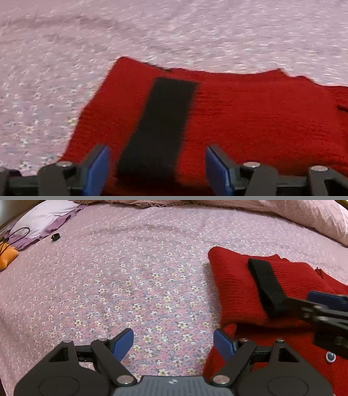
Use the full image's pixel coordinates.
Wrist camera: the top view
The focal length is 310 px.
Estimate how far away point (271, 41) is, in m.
0.393
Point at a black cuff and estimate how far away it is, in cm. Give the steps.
Location: (159, 128)
Edge pixels: (136, 124), (184, 136)
Size in pixels = sqrt((184 - 136)^2 + (136 - 124)^2) = 49 px
True size ≈ 3.7 cm
Depth = focal length * true size / size in pixels = 310 * 3.7 / 49 = 23.4 cm
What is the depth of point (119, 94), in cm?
26.6
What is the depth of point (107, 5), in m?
0.544
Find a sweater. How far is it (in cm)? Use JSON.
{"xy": [256, 120], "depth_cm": 20.9}
